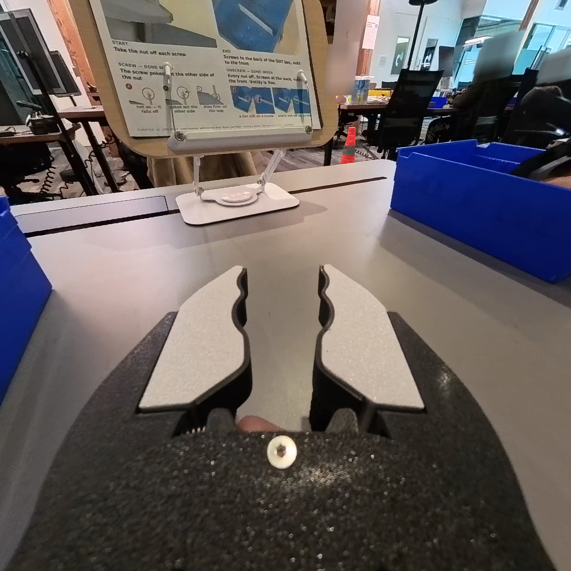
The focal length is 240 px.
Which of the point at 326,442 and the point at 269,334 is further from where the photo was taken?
the point at 269,334

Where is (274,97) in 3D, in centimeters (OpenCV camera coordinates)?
(-1.7, -28.5, 36.3)

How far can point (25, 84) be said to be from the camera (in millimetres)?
3409

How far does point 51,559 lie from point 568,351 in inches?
13.36

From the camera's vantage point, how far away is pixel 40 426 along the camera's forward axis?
166mm

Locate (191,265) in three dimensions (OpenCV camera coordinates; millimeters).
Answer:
(-124, -27, 318)

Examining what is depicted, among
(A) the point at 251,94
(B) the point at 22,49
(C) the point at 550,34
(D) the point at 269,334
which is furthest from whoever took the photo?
(C) the point at 550,34

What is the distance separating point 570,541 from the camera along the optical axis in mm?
124

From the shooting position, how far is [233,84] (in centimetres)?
34.0

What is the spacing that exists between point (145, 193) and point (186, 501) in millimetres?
624

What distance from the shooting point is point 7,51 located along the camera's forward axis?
12.050ft

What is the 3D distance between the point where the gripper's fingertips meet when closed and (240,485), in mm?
110

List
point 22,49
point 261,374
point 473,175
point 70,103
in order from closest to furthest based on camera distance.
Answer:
point 261,374 → point 473,175 → point 22,49 → point 70,103

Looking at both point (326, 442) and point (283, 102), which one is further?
point (283, 102)

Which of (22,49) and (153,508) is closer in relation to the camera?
(153,508)

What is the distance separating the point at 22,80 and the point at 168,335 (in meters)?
5.916

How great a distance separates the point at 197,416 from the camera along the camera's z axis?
0.206 ft

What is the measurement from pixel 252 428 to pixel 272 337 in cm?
8.0

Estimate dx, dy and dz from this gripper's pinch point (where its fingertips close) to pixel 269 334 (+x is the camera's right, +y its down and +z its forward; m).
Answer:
(-0.014, 0.056, 0.085)

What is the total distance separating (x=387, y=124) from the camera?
250.2 centimetres

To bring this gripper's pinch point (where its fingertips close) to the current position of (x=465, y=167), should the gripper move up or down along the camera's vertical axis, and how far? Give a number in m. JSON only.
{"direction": "up", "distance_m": 0.148}

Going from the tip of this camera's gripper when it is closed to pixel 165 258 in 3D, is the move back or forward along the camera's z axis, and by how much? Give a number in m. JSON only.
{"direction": "forward", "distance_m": 0.188}

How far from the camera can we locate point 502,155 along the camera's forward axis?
17.42 inches

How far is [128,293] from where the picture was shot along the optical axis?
0.275 m

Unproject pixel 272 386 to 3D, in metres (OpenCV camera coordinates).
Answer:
(-0.010, 0.080, 0.189)

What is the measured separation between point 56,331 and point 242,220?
0.290 metres

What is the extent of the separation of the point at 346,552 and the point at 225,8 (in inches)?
20.31
